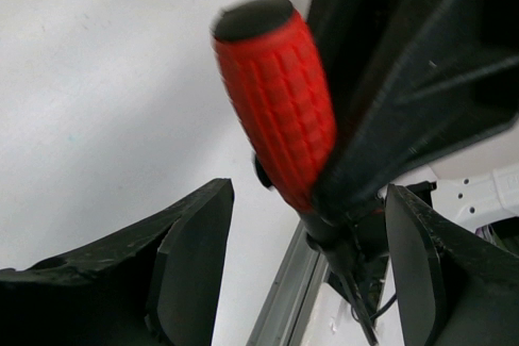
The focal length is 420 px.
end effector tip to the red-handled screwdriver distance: 64 mm
